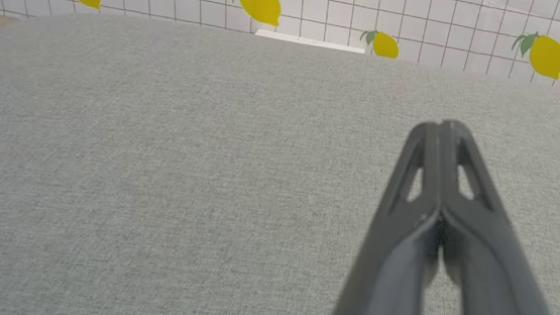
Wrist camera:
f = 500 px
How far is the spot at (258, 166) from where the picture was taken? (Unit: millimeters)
318
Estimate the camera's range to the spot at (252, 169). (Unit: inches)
12.5
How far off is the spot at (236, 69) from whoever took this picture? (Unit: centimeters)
42.2
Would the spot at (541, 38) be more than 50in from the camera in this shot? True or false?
False.
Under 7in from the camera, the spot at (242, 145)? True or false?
False.
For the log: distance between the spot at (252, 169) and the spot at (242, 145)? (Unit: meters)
0.024
